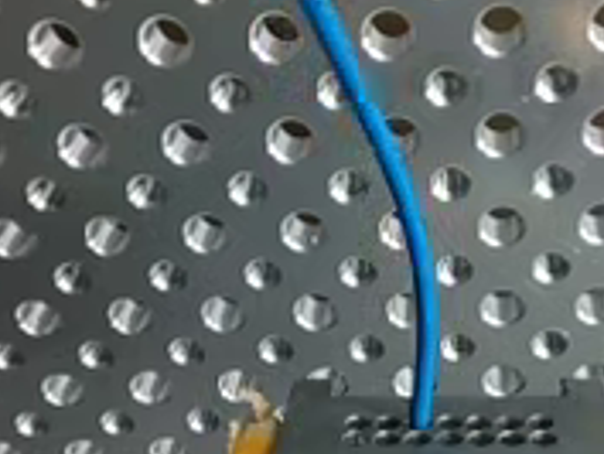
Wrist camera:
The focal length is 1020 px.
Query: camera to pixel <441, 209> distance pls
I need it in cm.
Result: 20.3
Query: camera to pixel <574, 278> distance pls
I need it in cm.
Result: 20.8
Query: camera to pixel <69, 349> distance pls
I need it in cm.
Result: 23.5
